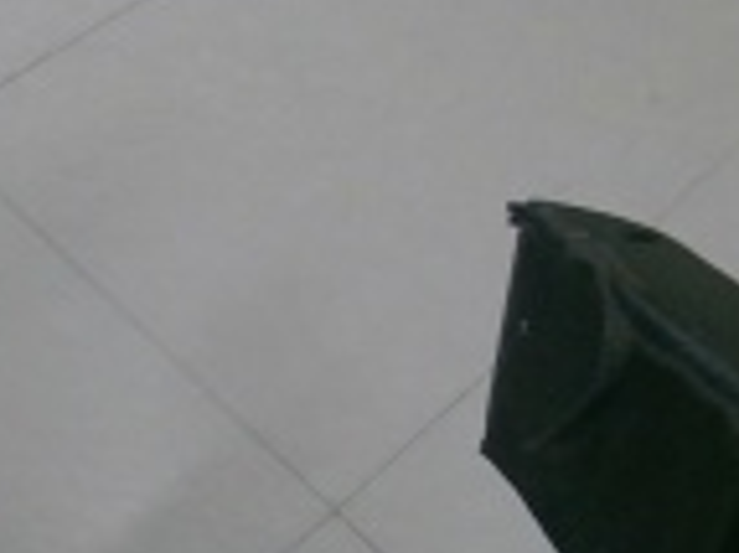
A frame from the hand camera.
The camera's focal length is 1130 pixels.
[request] Which is closer: the spot at [260, 136], the spot at [452, 514]?
[reply] The spot at [452, 514]
[request] By what amount is the spot at [297, 488] deeper than the spot at [705, 540]? [mm]
[reply] 68 mm
[request] What's the distance between the spot at [333, 457] and the spot at [260, 136]? [mm]
[reply] 60 mm
[request] Estimate how far from the lens the spot at [131, 519] is. [mm]
[reply] 147 mm
[request] What's the camera's distance to the spot at [276, 369]? [mm]
[reply] 165 mm
[request] is the spot at [333, 457] closer than 100 mm to the camera
[reply] No
[request] Based on this photo, what's the distance between the spot at [297, 488] and the spot at [131, 519]? [mm]
[reply] 23 mm
